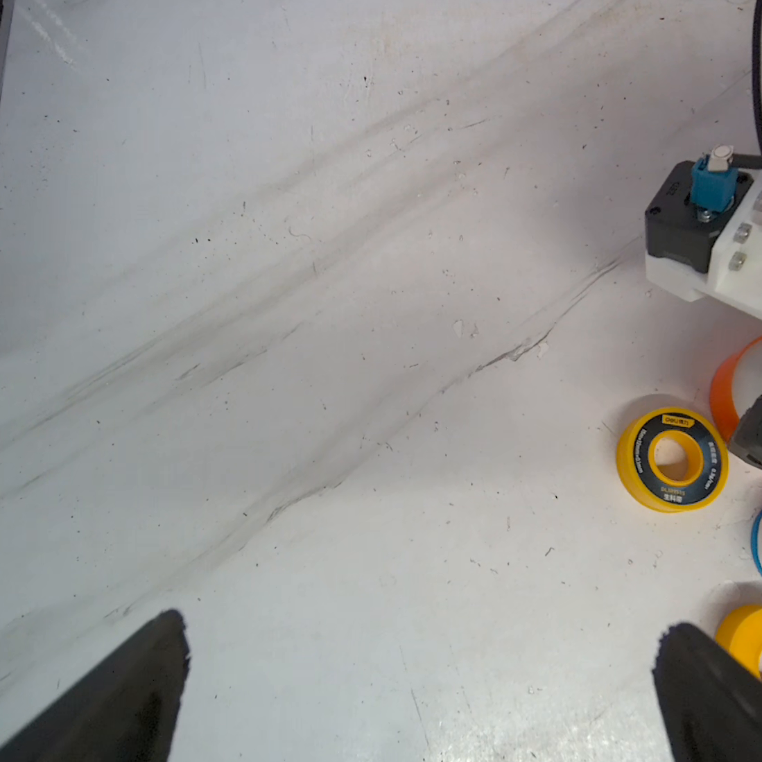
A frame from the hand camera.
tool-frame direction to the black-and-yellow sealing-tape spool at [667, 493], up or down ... down
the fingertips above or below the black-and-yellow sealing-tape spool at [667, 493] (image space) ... below
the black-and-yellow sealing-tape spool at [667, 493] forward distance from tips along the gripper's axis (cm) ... 13.9
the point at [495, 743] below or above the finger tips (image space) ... below
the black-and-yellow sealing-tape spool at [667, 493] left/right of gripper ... right
